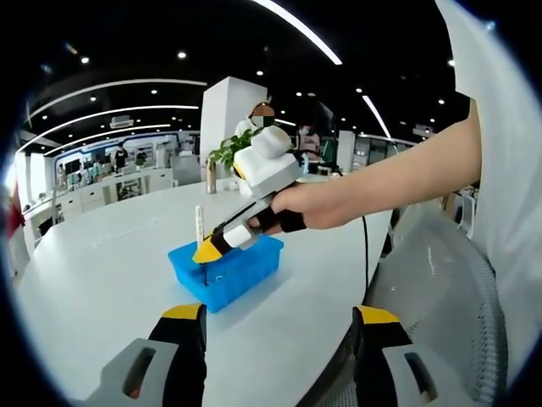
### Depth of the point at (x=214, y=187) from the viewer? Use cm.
85.9

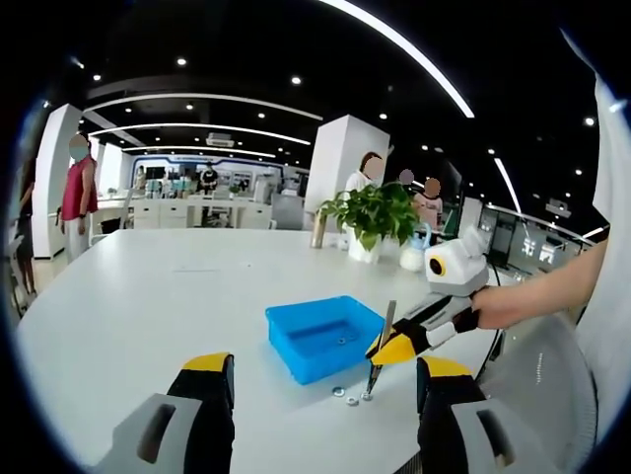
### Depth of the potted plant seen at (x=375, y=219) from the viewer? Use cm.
72.7

